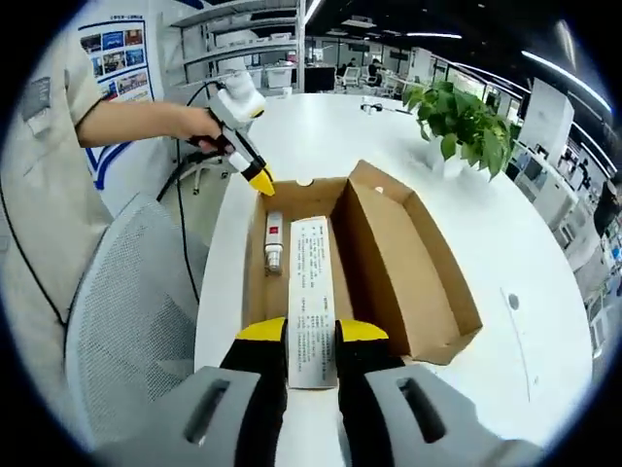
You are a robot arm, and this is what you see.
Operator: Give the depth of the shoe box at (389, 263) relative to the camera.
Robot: 0.231 m
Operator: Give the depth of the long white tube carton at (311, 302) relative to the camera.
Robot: 0.111 m
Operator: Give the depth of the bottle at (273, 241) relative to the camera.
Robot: 0.321 m
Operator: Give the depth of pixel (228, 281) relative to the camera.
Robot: 0.303 m
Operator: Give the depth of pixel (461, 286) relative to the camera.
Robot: 0.250 m
